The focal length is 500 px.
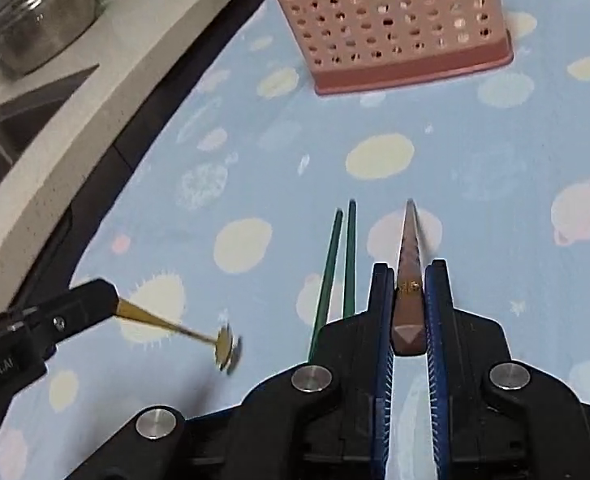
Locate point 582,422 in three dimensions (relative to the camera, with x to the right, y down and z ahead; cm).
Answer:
(3.9, 2.8, 6.0)

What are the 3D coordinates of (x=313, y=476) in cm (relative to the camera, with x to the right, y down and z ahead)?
(0.1, 3.6, 7.1)

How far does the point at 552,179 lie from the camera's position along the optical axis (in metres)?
0.28

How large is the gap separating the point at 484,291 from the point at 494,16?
0.23 metres

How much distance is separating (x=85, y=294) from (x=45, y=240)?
30.0 centimetres

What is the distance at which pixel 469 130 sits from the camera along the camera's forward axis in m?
0.34

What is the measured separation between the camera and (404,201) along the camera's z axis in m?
0.33

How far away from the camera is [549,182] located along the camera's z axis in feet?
0.92

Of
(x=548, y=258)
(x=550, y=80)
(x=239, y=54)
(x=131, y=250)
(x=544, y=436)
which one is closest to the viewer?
(x=544, y=436)

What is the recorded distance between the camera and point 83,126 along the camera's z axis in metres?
0.51

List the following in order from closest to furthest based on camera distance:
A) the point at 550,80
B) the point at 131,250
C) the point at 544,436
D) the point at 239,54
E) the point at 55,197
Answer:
the point at 544,436
the point at 550,80
the point at 131,250
the point at 55,197
the point at 239,54

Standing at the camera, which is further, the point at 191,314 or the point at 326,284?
the point at 191,314

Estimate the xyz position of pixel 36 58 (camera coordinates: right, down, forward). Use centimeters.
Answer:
(-51.6, -31.4, 83.5)

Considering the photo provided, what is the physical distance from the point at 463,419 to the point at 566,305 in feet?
0.64

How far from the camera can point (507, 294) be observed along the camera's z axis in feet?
0.82

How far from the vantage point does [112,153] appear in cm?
55.0

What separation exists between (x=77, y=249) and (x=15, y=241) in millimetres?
74

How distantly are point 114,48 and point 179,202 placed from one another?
375 mm

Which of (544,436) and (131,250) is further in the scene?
(131,250)

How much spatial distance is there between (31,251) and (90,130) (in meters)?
0.15

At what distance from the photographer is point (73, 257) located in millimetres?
486

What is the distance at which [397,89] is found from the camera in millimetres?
412

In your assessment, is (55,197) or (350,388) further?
(55,197)
